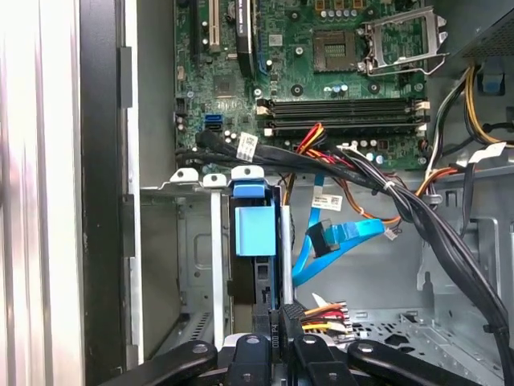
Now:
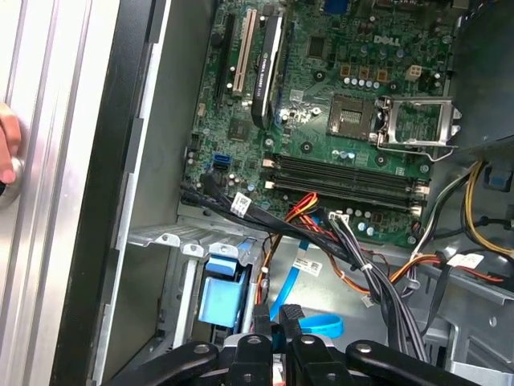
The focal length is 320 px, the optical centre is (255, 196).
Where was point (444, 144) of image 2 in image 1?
[435, 54]
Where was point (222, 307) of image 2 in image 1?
[259, 235]
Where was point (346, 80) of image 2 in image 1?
[323, 14]
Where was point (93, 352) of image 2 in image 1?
[127, 313]
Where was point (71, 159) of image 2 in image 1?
[52, 156]
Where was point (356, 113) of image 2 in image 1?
[340, 46]
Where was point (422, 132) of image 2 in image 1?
[408, 51]
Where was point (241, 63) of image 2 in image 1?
[213, 16]
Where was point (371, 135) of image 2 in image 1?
[359, 65]
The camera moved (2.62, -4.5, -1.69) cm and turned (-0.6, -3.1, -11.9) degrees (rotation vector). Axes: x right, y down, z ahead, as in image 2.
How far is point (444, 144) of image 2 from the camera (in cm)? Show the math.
In image 1: (435, 54)
Lens distortion: small
Without the rotation = (435, 54) rotated by (0.6, 3.1, 11.9) degrees = (486, 89)
Disparity in y = 89 - 144 = -55 px
Pixels from centre = 89 - 196 = -107 px
Depth = (focal length * move down - pixels from centre * move ahead) / disparity = (320 * (-4.5) - (-107) * (-1.69)) / (-55) = (-1440 - 180.83) / (-55) = -1620.83 / (-55) = 29.5 cm
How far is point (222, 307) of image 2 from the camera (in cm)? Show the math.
In image 1: (259, 235)
Lens distortion: small
Without the rotation = (259, 235) rotated by (0.6, 3.1, 11.9) degrees = (268, 233)
Disparity in y = 233 - 307 = -74 px
Pixels from centre = 233 - 196 = 37 px
Depth = (focal length * move down - pixels from centre * move ahead) / disparity = (320 * (-4.5) - 37 * (-1.69)) / (-74) = (-1440 - (-62.53)) / (-74) = -1377.47 / (-74) = 18.6 cm
